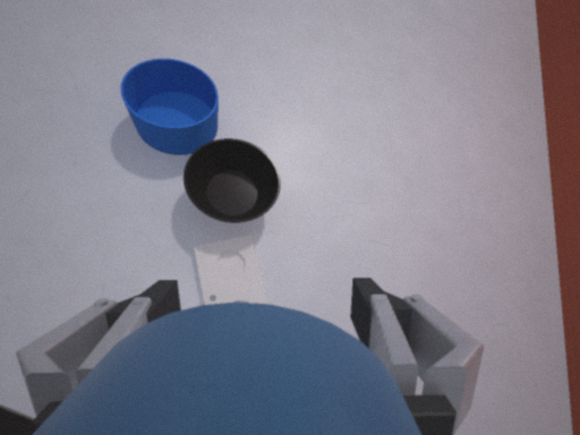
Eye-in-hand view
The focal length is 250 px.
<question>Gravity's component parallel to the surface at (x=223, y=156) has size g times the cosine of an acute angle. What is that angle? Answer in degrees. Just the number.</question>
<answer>31</answer>
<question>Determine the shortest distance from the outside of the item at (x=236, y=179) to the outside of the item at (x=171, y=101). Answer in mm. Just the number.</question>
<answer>23</answer>
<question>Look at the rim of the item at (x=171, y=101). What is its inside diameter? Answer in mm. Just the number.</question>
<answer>106</answer>
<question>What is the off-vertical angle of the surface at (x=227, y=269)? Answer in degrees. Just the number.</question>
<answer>90</answer>
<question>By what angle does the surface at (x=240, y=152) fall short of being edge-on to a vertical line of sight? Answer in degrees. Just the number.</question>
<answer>28</answer>
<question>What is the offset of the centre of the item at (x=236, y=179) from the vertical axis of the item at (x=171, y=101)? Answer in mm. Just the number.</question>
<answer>136</answer>
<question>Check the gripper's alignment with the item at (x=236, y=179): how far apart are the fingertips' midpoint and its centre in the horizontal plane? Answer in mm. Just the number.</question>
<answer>147</answer>
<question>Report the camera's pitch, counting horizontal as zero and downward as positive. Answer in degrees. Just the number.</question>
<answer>64</answer>
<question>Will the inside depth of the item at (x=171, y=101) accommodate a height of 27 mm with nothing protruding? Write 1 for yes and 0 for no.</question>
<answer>1</answer>
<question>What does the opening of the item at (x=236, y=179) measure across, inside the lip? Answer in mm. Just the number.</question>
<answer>109</answer>
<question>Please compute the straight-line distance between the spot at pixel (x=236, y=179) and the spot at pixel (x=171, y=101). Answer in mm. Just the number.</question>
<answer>155</answer>
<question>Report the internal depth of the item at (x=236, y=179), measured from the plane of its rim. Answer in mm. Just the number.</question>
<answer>39</answer>
